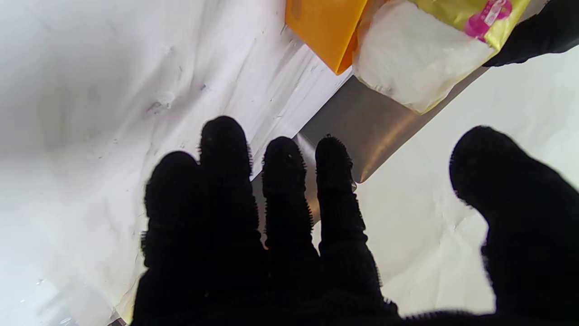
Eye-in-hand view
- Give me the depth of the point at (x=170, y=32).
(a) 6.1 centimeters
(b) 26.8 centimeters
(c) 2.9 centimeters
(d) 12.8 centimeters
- (d) 12.8 centimeters
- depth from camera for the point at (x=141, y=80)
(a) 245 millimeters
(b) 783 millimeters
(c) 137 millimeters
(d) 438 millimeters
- (c) 137 millimeters
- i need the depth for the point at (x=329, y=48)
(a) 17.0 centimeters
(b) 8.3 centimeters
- (a) 17.0 centimeters
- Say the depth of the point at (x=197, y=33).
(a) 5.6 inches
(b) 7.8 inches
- (a) 5.6 inches
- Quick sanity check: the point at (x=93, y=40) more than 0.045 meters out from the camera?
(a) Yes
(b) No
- (a) Yes
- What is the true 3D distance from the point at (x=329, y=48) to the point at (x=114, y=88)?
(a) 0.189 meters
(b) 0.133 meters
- (b) 0.133 meters
